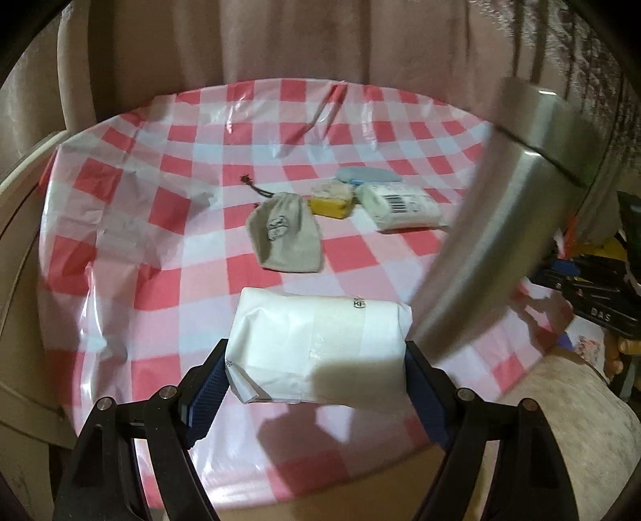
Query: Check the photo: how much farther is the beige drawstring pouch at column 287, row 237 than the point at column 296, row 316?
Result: Something like 18.0 centimetres.
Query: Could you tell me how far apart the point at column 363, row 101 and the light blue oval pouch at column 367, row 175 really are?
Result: It comes to 25.9 centimetres.
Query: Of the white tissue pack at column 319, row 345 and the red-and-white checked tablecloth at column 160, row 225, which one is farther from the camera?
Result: It would be the red-and-white checked tablecloth.
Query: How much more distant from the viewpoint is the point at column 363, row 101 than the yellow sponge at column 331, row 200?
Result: Approximately 14.2 centimetres.
